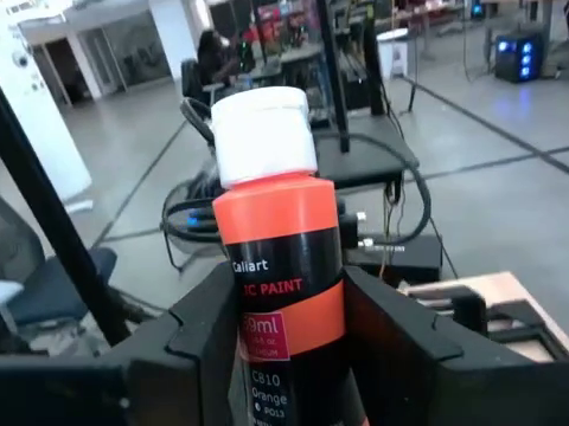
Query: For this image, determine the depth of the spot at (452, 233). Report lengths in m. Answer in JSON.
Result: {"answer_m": 2.53}
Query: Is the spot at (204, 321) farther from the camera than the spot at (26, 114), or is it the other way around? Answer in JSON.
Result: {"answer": "spot at (26, 114)"}
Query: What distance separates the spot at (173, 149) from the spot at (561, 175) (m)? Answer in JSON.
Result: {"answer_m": 4.28}
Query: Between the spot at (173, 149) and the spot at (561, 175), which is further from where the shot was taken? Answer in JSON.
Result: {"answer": "spot at (173, 149)"}
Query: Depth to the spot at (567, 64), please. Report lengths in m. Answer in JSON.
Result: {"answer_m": 4.57}
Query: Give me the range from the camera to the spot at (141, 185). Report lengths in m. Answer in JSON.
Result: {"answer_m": 4.35}
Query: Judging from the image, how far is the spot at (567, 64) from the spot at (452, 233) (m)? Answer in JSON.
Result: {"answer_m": 3.44}
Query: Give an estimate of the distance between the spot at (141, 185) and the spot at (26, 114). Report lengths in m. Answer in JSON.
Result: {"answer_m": 1.39}
